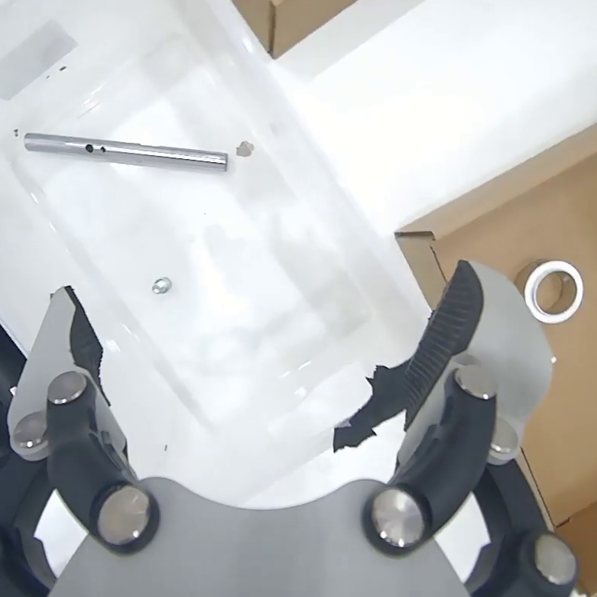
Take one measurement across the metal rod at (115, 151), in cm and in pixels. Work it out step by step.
Real size ≈ 15.7 cm
Opposite edges: (24, 142), (227, 163)
Size in the image = √((227 − 24)² + (163 − 142)²) = 204 px
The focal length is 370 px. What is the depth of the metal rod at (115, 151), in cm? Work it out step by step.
Distance from the camera = focal length × real size / size in the image = 370 × 15.7 / 204 = 28.5 cm
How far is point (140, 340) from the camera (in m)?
0.296
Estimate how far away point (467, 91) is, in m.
0.288
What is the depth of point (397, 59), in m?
0.285
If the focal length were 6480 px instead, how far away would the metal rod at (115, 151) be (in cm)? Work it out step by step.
Distance from the camera = focal length × real size / size in the image = 6480 × 15.7 / 204 = 498.7 cm
